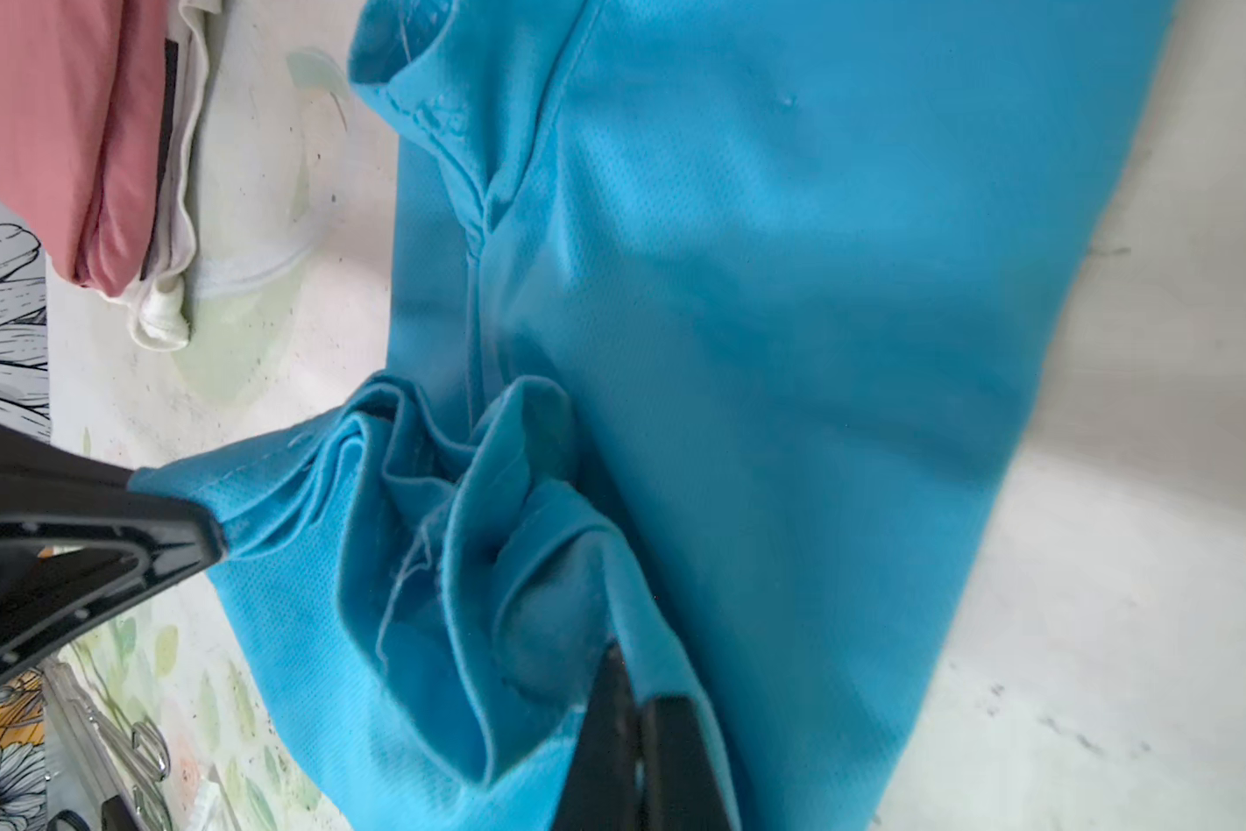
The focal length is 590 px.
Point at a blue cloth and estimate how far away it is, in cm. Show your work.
Pixel: (762, 32)
Edge pixels: (354, 83), (1053, 323)
Apparent span = sqrt((1053 - 354)^2 + (323 - 83)^2) = 739 px
Real span: about 14.9 cm
Depth = focal length * real span / apparent span = 590 * 14.9 / 739 = 11.9 cm
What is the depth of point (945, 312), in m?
0.113
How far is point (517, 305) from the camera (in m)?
0.153
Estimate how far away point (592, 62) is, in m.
0.140
